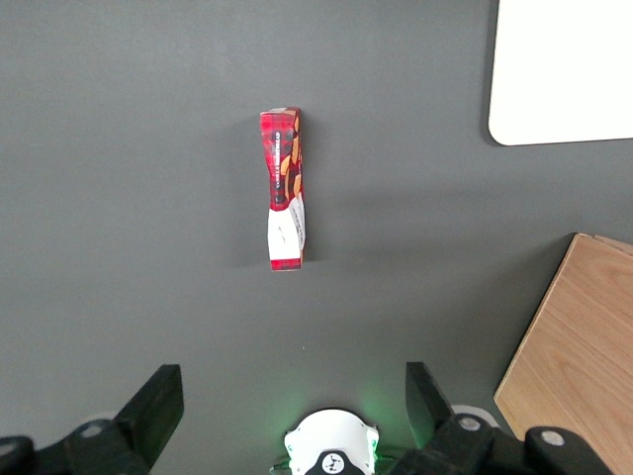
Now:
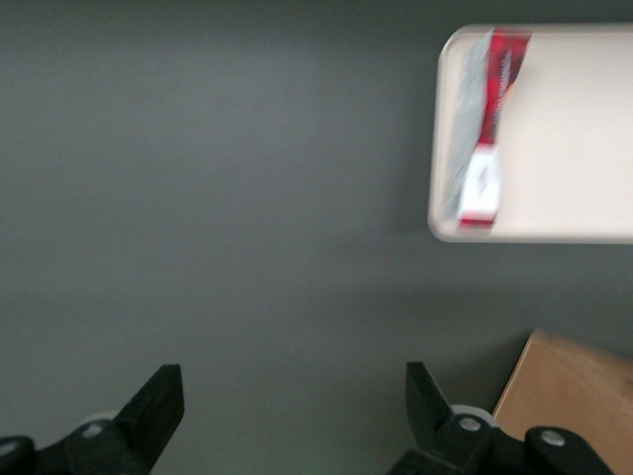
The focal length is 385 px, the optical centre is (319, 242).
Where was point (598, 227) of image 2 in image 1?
out of view
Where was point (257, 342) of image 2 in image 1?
[326, 258]
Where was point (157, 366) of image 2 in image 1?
[234, 288]
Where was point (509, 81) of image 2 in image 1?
out of view
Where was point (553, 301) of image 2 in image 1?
[599, 200]
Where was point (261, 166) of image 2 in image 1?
[327, 86]
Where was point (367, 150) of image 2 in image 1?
[429, 63]
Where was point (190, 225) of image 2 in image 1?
[260, 149]
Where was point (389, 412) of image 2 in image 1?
[446, 313]
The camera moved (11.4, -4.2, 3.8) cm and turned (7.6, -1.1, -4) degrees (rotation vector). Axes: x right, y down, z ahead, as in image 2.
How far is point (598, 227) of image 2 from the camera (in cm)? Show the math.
Match in image 1: out of view, so can't triangulate
Depth by eye ≈ 53.6 cm
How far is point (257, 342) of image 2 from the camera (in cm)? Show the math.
Match in image 1: (326, 258)
Lens distortion: small
Without the rotation = (326, 258) rotated by (-7.6, 1.1, 4) degrees = (331, 310)
Disparity in x = 331 − 257 = 74 px
Pixels from centre = 331 − 319 = 12 px
Depth = (focal length × move right − pixels from centre × move ahead) / disparity = (385 × 11.4 − 12 × 3.8) / 74 = (4389 − 45.6) / 74 = 4343.4 / 74 = 58.7 cm
